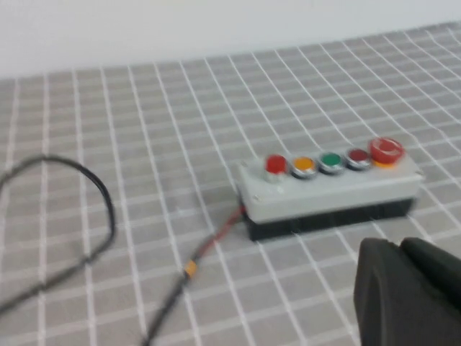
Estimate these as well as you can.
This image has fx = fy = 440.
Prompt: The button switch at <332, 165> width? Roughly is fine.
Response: 1 in

